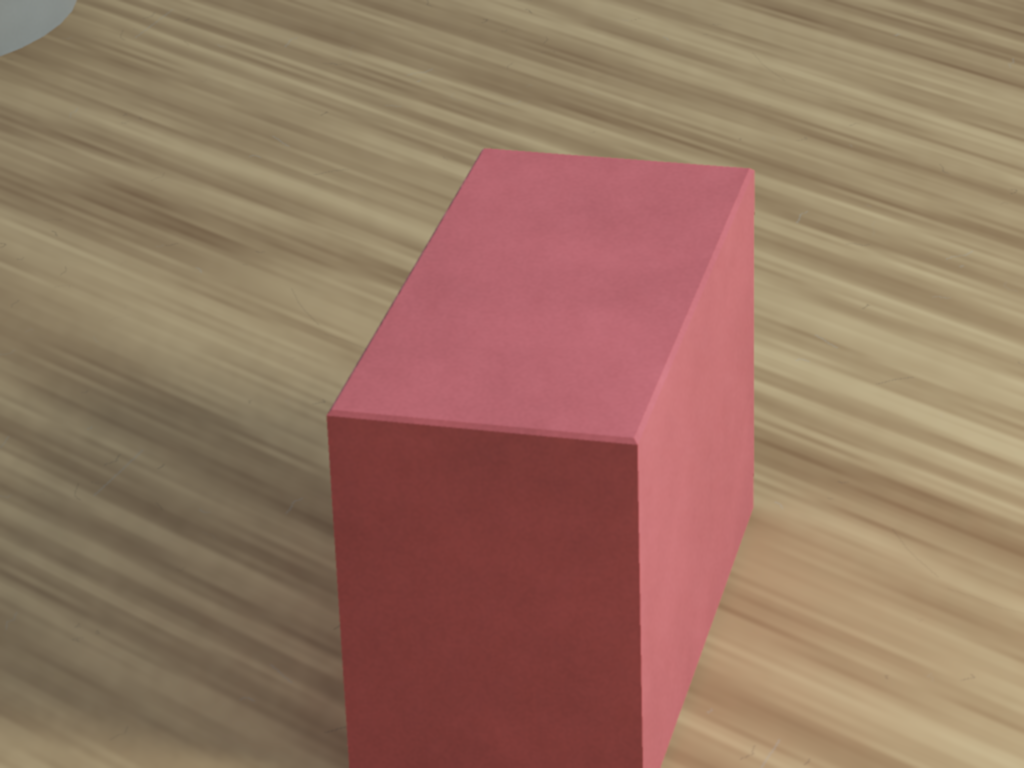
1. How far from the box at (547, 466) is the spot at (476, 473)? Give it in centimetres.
1.3 cm.
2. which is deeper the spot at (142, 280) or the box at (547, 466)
The spot at (142, 280).
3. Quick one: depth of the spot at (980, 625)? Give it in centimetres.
69.0 cm.
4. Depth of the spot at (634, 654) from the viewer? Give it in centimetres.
62.1 cm.
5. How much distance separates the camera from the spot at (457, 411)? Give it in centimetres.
61.0 cm.
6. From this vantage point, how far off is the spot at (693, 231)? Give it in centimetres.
66.9 cm.
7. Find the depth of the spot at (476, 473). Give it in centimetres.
61.1 cm.
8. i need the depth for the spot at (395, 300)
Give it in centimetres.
64.8 cm.
